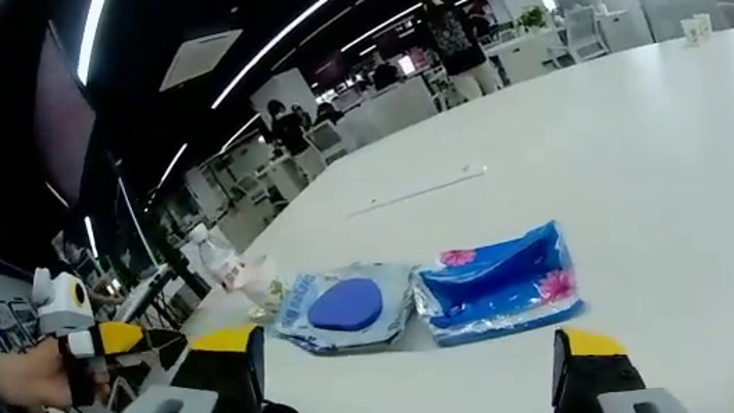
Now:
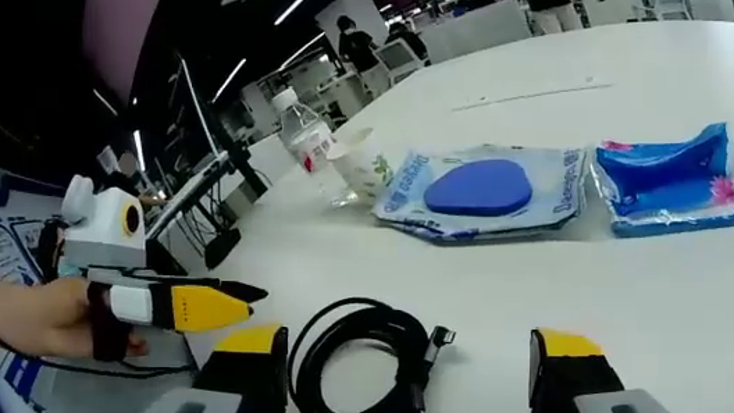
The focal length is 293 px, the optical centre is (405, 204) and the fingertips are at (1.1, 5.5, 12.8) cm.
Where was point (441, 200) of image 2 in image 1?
[318, 318]
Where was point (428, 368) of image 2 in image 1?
out of view
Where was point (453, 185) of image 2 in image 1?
[328, 303]
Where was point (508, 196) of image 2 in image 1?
[362, 314]
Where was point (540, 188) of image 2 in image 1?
[387, 304]
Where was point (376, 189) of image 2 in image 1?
[276, 307]
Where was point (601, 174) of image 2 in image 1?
[425, 293]
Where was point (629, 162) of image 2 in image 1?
[449, 279]
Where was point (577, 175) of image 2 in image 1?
[409, 294]
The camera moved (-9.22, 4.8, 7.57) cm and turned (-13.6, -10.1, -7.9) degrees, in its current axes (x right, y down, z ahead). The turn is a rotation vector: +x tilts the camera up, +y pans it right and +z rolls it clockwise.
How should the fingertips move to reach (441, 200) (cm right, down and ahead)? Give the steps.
In image 1: (318, 318)
Lens distortion: too large to triangulate
Depth by eye ≈ 28.3 cm
Right of the camera = (x - centre x) * depth / focal length = (441 - 405) * 28.3 / 293 = 3.5 cm
Down from the camera = (y - centre y) * depth / focal length = (200 - 204) * 28.3 / 293 = -0.4 cm
Offset = (right, down, depth) - fingertips = (3.5, -0.4, 28.3) - (1.1, 5.5, 12.8) = (2.4, -5.9, 15.5) cm
Would the fingertips close on that exact spot? no
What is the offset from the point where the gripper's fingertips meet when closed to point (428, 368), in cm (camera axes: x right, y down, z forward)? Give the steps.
In image 1: out of view, so can't triangulate
Depth by eye ≈ 15.1 cm
Right of the camera ≈ 1.4 cm
Down from the camera ≈ 9.6 cm
Offset = (right, down, depth) - fingertips = (1.4, 9.6, 15.1) - (1.1, 5.5, 12.8) = (0.3, 4.1, 2.3) cm
Would the fingertips close on that exact spot? no
